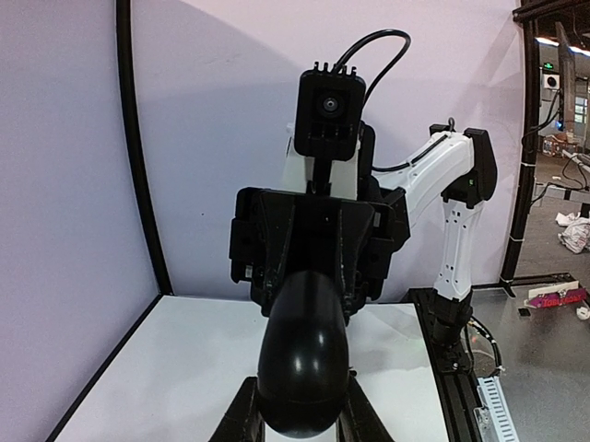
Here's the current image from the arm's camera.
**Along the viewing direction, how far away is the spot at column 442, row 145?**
39.0 cm.

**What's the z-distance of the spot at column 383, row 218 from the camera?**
20.4 cm.

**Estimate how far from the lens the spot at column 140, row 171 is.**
78.2 cm.

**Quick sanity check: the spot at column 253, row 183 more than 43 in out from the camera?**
No.

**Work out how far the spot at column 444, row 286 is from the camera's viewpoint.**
52.7 cm.

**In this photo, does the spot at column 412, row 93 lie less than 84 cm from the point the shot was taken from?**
Yes.

